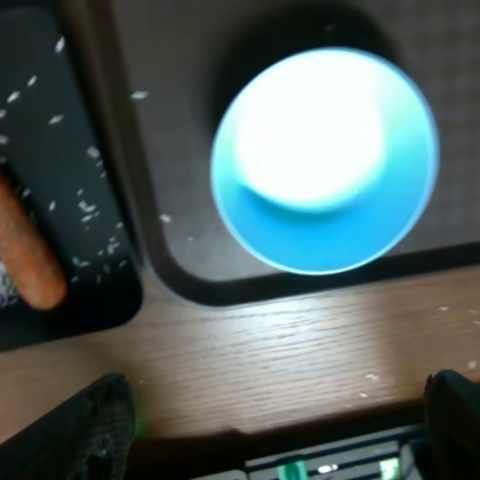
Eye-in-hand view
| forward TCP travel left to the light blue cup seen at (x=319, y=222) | 18.6 cm |
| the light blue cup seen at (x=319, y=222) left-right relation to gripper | right |
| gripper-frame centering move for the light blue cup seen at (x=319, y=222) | 2.8 cm to the right; 4.0 cm down |
